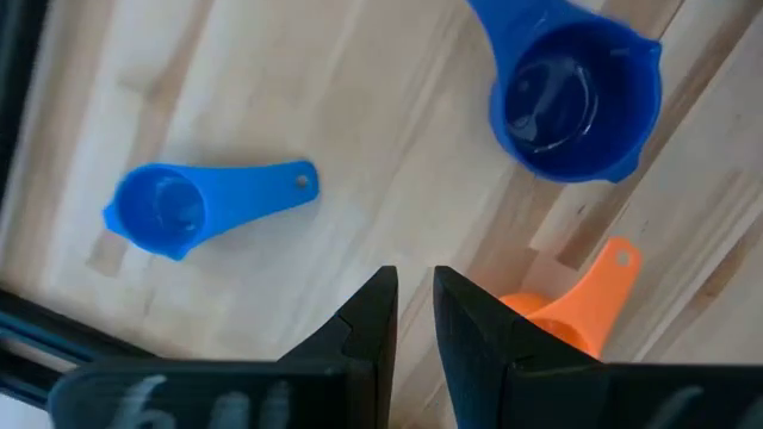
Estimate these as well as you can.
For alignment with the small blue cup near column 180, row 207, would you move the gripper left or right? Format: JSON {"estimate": "left"}
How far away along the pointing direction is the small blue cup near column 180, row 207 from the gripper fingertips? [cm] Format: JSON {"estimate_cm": 16.5}
